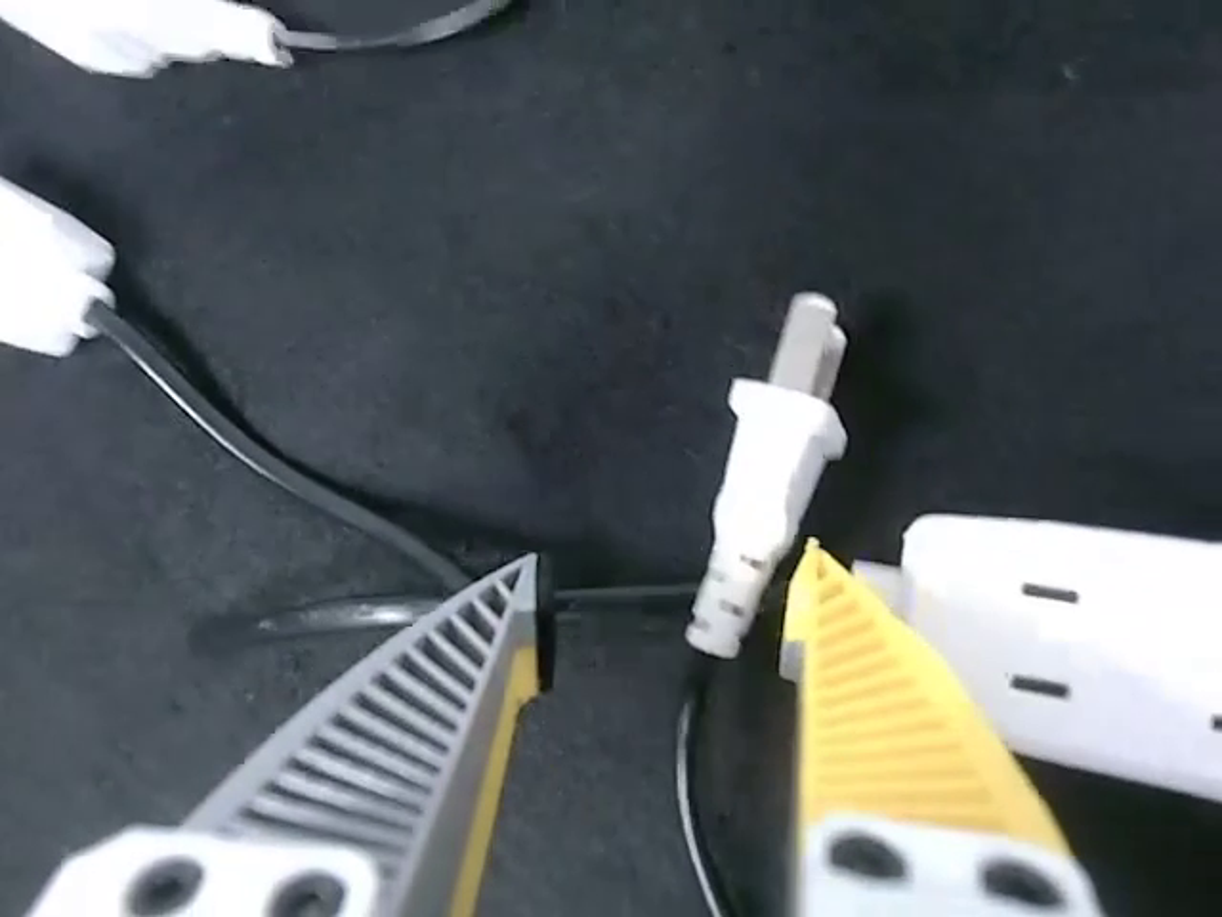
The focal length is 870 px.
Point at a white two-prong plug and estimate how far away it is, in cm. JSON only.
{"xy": [774, 478], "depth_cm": 12.9}
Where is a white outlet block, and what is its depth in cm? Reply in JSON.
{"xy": [1070, 650], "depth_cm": 11.2}
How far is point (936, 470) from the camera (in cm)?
13.6
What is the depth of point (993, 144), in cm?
13.8
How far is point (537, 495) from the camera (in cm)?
15.5
